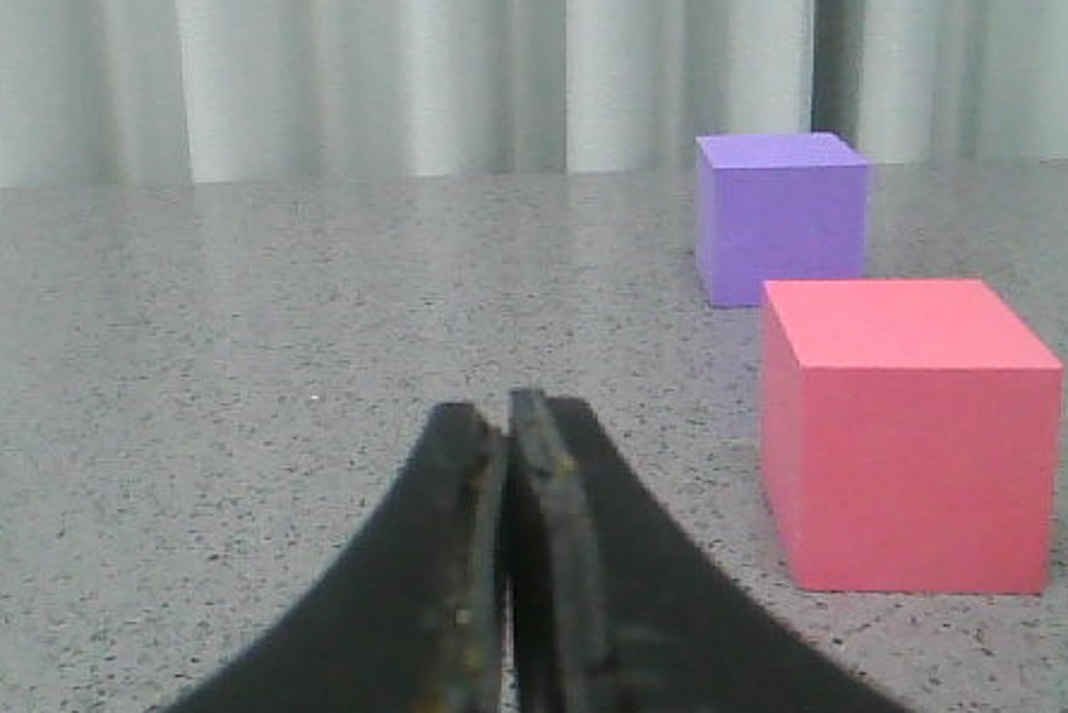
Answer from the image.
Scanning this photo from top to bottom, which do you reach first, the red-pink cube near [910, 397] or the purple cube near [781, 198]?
The purple cube.
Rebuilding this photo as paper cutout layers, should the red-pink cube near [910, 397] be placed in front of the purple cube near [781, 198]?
Yes.
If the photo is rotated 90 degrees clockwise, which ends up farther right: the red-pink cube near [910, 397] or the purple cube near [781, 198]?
The purple cube.
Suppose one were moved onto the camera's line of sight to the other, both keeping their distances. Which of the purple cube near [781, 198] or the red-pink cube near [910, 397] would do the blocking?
The red-pink cube.
